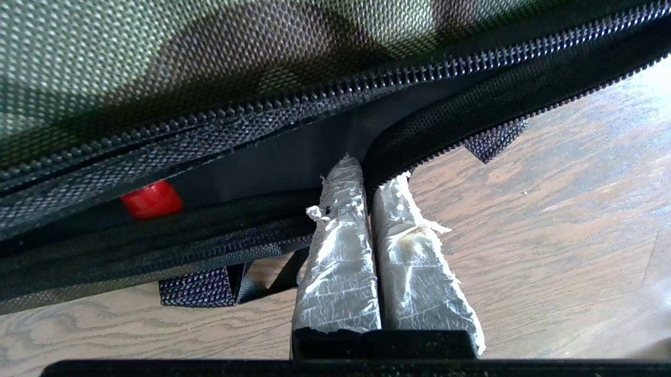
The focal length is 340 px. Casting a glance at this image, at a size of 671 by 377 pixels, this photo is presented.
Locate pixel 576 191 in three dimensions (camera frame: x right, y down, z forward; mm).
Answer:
(259, 3, 360)

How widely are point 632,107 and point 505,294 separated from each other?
251 millimetres

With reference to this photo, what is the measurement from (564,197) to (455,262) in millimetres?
136

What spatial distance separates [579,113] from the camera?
11.85 inches

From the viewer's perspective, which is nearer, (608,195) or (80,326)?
(80,326)

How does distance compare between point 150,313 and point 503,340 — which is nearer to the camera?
point 150,313

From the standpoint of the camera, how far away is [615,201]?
15.24 inches

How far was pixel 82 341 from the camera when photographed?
291 millimetres

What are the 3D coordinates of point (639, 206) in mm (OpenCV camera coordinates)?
(370, 21, 407)

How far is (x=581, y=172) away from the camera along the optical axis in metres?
0.34

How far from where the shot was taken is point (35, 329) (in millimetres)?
273

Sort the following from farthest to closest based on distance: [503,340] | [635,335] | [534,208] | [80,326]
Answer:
1. [635,335]
2. [503,340]
3. [534,208]
4. [80,326]

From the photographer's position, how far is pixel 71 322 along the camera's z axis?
0.28m

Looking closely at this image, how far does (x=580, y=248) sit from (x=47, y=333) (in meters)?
0.57

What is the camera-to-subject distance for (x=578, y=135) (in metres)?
0.32

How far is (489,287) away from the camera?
0.41 metres

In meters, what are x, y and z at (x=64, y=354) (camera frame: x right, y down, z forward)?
(-0.243, 0.146, 0.293)

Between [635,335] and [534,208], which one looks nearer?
[534,208]

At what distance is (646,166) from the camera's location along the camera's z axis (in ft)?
1.21

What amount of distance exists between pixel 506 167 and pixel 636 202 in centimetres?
22.4

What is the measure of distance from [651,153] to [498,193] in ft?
0.62

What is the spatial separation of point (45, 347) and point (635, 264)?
0.71 meters

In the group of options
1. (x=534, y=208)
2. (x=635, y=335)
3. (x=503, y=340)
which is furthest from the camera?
(x=635, y=335)
